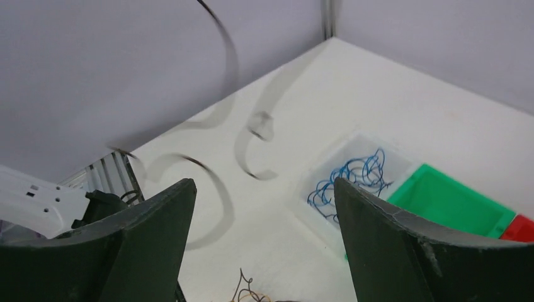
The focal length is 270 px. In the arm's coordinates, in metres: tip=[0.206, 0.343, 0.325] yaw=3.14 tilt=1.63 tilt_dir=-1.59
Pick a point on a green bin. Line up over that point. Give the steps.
Green bin: at (432, 196)
Where the gripper would land: below the picture
Gap right in the picture: about 0.207 m
Gap up in the picture: about 0.146 m
Picture right, in the arm's axes = (cos(yaw), sin(yaw)) = (cos(3.14), sin(3.14)) = (-1.000, 0.002)
Picture up, in the arm's axes = (-sin(yaw), cos(yaw)) = (-0.002, -1.000)
Move = gap right * picture right + gap up * picture up = 0.207 * (-1.000, 0.002) + 0.146 * (-0.002, -1.000) = (-0.207, -0.146) m
Target = tip + move = (0.206, 0.343) + (-0.207, -0.146) = (-0.001, 0.197) m
Distance to move = sqrt((-0.207)^2 + (-0.146)^2) = 0.253 m
Lined up already (within 0.02 m)? 0.253 >= 0.02, so no
